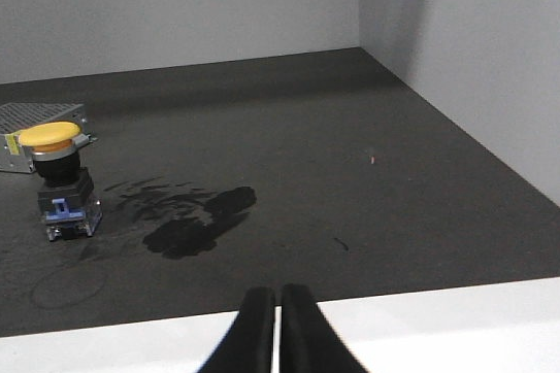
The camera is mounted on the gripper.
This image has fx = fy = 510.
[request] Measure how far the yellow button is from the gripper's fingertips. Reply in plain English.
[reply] Around 10.8 inches, I'd say.
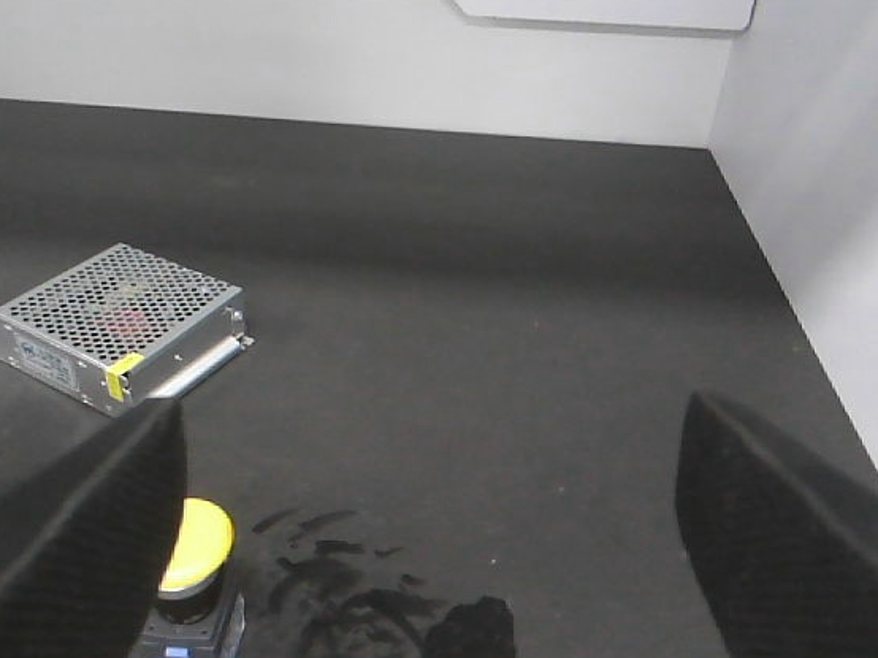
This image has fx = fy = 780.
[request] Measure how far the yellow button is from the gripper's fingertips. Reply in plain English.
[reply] Around 8.2 inches, I'd say.
